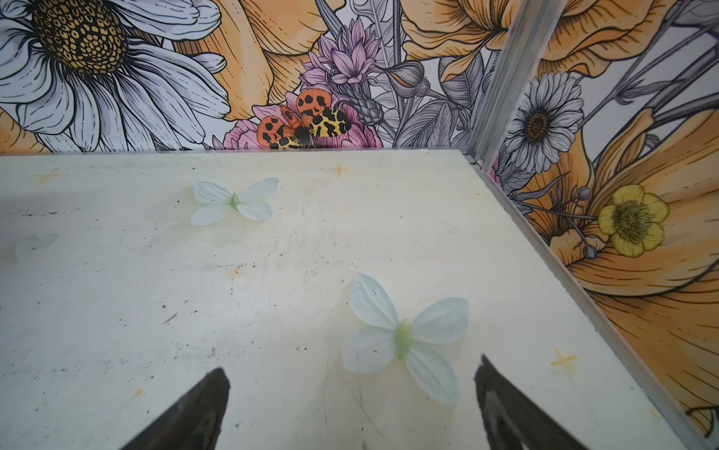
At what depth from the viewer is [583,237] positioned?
296mm

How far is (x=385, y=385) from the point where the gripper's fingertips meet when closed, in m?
0.099

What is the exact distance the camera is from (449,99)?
0.405 m

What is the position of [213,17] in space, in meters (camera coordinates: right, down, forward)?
(-0.171, -0.252, 0.307)

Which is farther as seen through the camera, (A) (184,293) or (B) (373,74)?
(B) (373,74)

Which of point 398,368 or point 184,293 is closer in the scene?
point 398,368

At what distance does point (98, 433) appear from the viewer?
153mm

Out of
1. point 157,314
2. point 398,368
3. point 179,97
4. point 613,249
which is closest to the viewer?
point 398,368

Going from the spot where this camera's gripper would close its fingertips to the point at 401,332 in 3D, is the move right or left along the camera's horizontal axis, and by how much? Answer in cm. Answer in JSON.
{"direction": "right", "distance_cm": 4.0}

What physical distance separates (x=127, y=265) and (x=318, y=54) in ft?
1.069

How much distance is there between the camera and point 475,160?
42.9cm

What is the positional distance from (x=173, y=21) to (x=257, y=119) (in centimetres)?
13.3

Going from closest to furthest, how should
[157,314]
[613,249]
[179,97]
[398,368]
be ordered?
[398,368]
[157,314]
[613,249]
[179,97]

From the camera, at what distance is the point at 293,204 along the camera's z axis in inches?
12.03

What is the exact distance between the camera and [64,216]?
277 millimetres

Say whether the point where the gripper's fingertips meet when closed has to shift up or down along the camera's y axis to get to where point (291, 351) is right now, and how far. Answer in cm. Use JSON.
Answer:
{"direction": "down", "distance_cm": 3.1}

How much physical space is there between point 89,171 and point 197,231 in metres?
0.210

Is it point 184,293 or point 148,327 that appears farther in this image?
point 184,293

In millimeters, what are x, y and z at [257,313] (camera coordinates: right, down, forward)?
(-80, 60, 210)

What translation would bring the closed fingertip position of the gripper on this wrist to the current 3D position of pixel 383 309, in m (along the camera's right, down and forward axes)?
(0.027, 0.009, 0.123)

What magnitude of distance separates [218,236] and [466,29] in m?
0.409

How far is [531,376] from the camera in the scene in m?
0.186

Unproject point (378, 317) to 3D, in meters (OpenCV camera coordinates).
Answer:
(0.021, 0.064, 0.212)

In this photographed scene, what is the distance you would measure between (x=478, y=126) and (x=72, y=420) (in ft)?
1.831

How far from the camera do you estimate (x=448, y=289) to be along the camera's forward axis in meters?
0.234

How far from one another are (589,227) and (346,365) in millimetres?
312

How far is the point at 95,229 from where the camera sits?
265 millimetres
